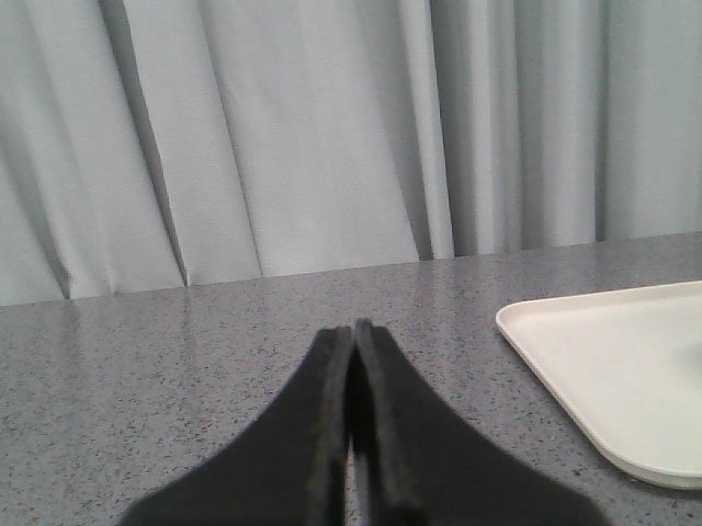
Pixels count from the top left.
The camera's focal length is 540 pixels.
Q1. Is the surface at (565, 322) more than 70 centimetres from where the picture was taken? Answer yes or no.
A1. no

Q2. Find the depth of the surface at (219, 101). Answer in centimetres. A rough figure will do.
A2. 60 centimetres

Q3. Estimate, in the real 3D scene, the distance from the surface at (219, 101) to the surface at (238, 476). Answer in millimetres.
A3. 583 millimetres

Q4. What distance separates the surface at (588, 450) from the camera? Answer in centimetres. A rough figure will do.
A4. 28 centimetres

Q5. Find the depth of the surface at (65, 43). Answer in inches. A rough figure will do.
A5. 22 inches

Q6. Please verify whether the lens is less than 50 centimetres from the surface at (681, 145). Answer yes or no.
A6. no

